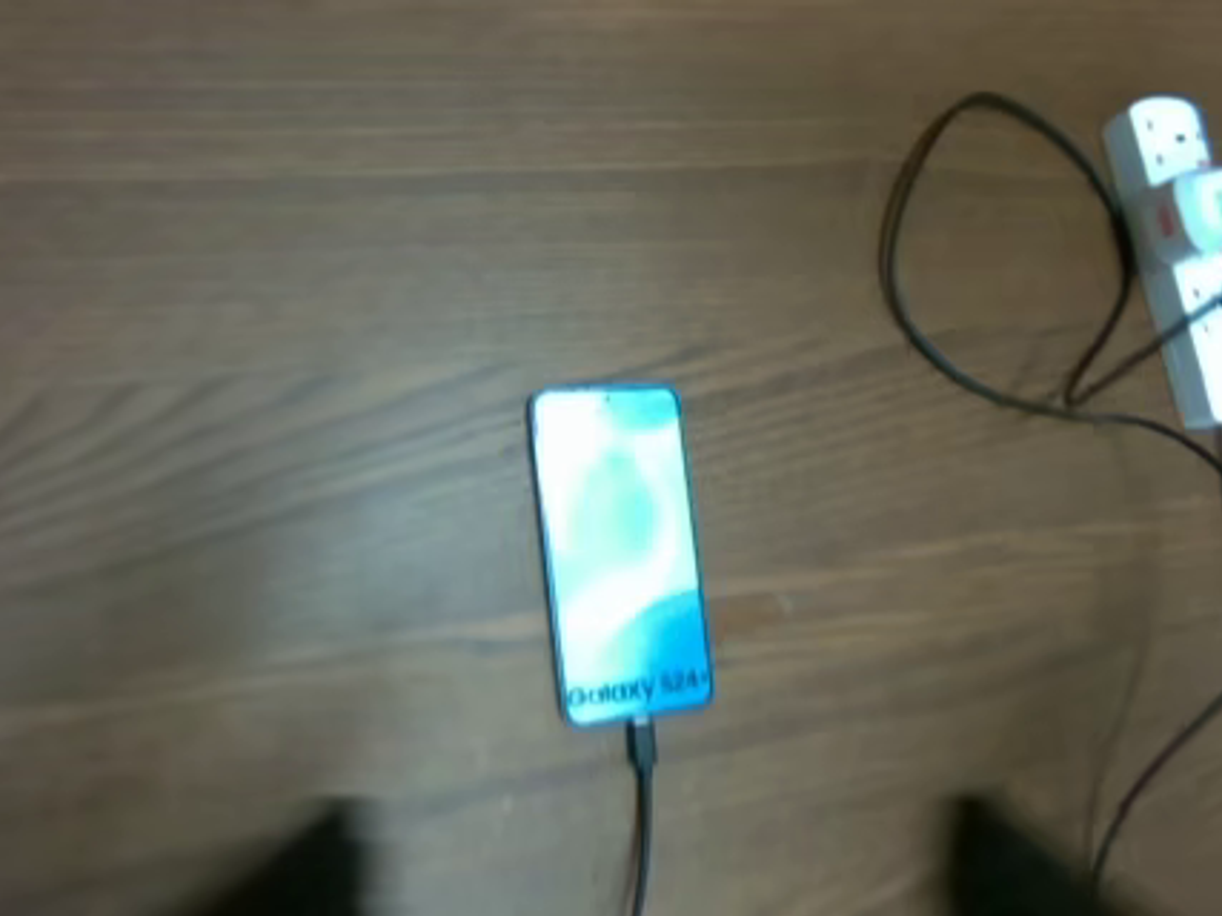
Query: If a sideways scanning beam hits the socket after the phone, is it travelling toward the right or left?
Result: Right.
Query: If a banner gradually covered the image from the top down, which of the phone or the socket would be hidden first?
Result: The socket.
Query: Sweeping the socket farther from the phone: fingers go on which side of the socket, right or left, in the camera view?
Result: Left.
